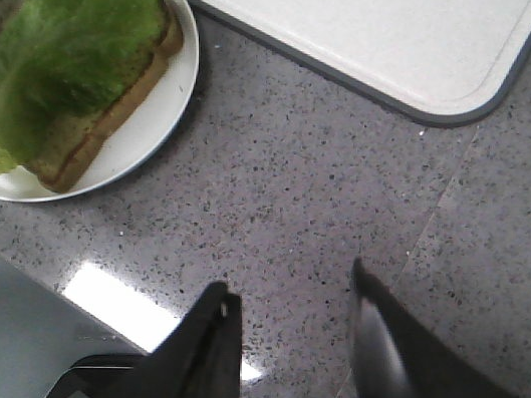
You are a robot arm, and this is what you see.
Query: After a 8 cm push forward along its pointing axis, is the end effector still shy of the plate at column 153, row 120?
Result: Yep.
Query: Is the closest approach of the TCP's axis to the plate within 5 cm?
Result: Nope.
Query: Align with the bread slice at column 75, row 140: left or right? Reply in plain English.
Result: The lateral correction needed for the bread slice at column 75, row 140 is to the left.
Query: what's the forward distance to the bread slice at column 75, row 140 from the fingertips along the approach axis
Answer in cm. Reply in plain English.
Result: In the pointing direction, the distance still to close between the jaws and the bread slice at column 75, row 140 is 18.2 cm.
